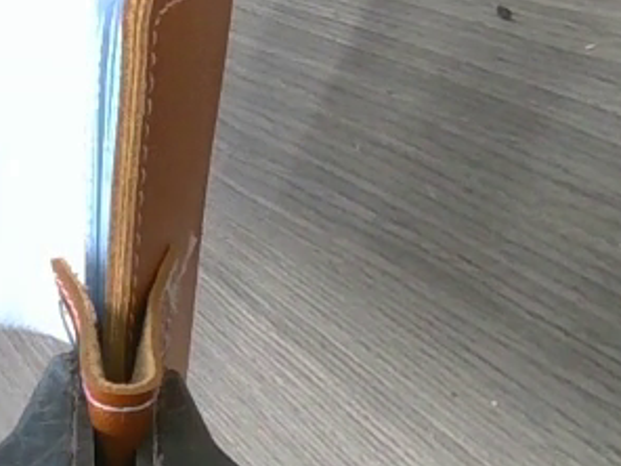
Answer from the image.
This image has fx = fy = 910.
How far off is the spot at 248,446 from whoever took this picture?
30.7 cm

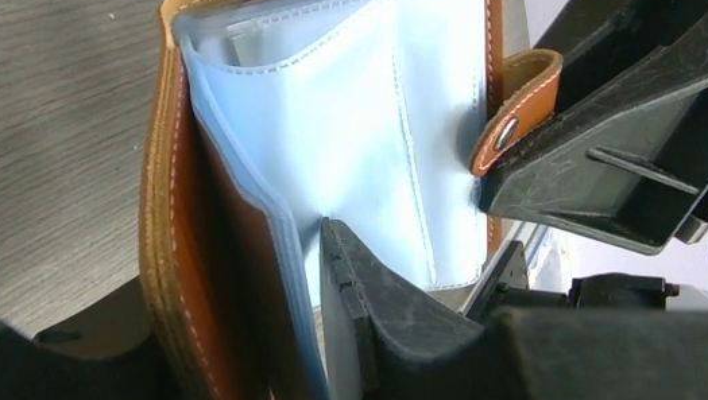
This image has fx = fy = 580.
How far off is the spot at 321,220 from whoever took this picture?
12.8 cm

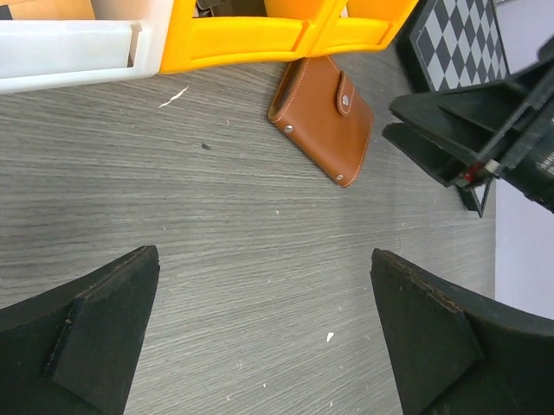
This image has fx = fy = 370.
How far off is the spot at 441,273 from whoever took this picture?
51.7 cm

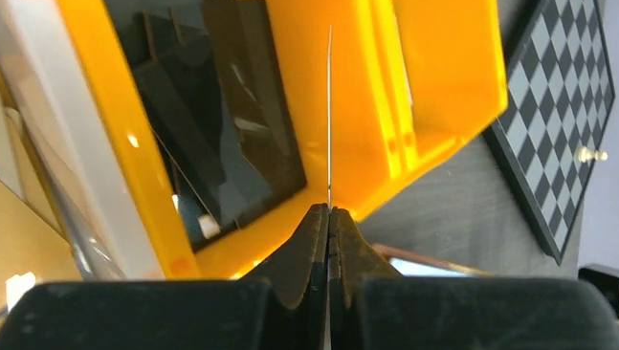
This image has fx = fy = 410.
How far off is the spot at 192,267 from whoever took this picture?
14.0 cm

